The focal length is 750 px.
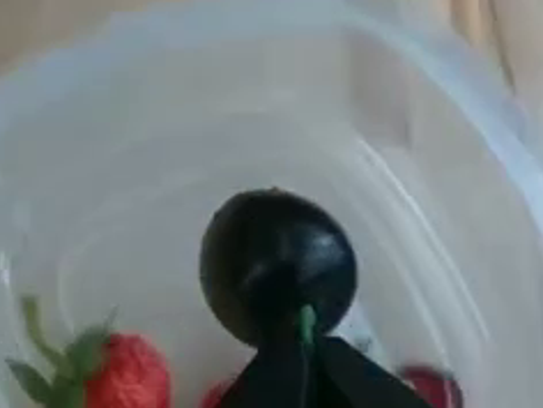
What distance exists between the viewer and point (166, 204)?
227 mm

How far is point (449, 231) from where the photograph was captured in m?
0.26

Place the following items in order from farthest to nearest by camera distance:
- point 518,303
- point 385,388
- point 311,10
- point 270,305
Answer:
point 518,303, point 311,10, point 270,305, point 385,388

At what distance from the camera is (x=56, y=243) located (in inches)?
8.27

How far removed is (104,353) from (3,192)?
48 millimetres

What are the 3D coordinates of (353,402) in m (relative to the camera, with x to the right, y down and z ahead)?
(0.009, 0.022, 0.083)

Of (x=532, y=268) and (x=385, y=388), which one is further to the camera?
(x=532, y=268)

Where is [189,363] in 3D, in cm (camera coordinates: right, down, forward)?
(-2.3, 4.5, 20.9)

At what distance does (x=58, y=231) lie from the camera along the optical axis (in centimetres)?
21.1

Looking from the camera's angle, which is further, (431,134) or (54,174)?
(431,134)

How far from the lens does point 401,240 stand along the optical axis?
9.79 inches

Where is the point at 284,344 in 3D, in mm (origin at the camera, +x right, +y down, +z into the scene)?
(2, 19, 101)

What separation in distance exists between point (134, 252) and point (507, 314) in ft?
0.41

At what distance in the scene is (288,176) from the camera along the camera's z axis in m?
0.24

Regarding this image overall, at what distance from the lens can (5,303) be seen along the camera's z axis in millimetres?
198

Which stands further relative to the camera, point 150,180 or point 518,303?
point 518,303

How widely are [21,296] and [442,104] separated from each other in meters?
0.16

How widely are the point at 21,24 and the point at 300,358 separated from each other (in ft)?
0.61

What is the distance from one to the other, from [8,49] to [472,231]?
0.16 m

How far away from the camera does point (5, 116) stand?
17.5 centimetres

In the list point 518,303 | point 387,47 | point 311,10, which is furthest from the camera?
point 387,47

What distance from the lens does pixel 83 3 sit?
25.3cm

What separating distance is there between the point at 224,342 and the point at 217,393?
0.02 meters
